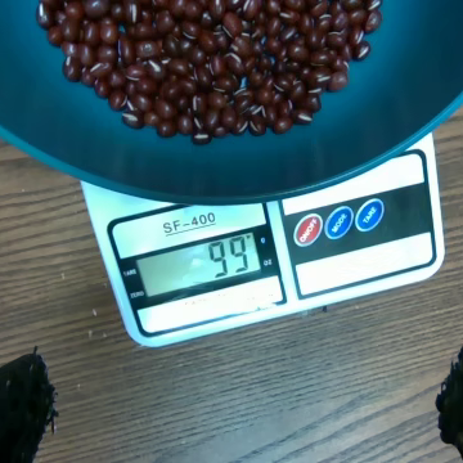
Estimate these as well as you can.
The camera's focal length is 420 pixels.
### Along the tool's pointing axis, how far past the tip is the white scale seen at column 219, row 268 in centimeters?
Approx. 9.0 centimeters.

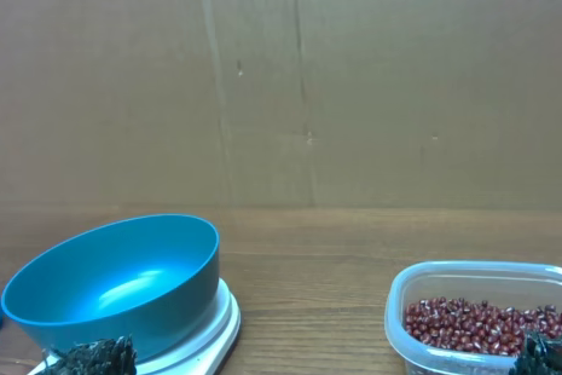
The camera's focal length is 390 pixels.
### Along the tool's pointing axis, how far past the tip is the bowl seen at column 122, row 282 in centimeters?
Approx. 25.8 centimeters.

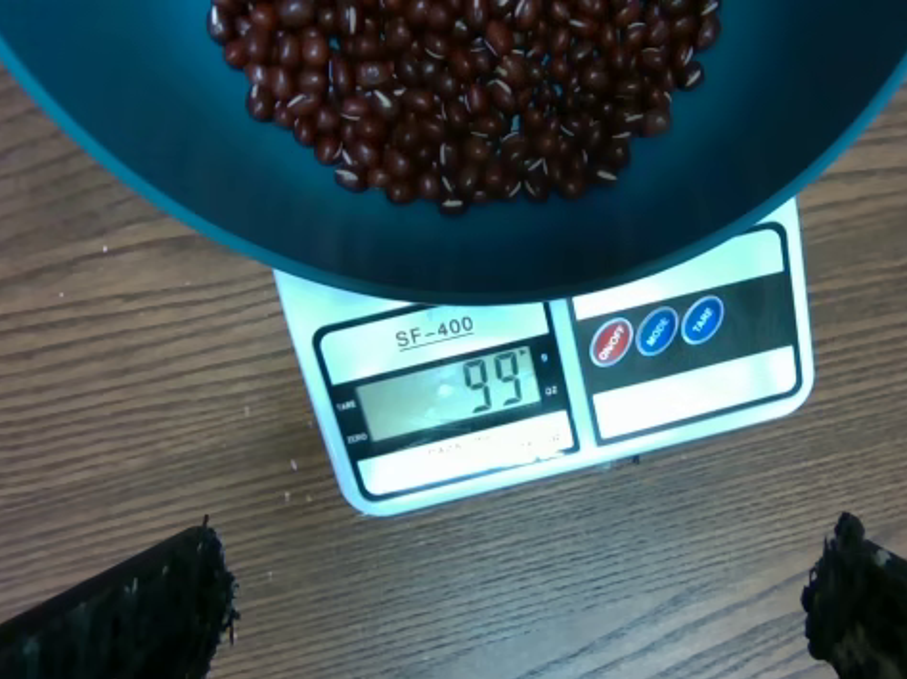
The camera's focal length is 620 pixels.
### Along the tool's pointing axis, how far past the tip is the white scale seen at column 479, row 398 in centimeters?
Approx. 9.0 centimeters.

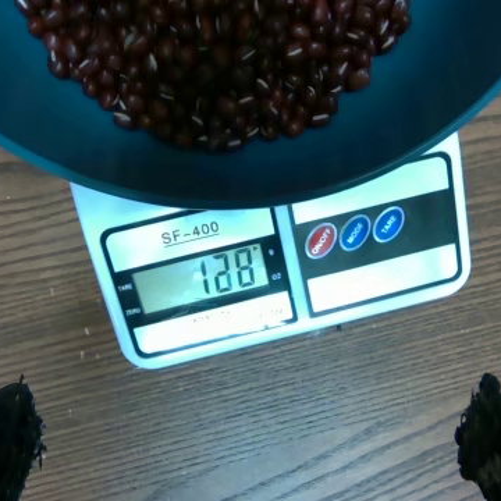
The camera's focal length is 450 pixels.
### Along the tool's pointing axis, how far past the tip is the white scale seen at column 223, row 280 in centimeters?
Approx. 8.9 centimeters.

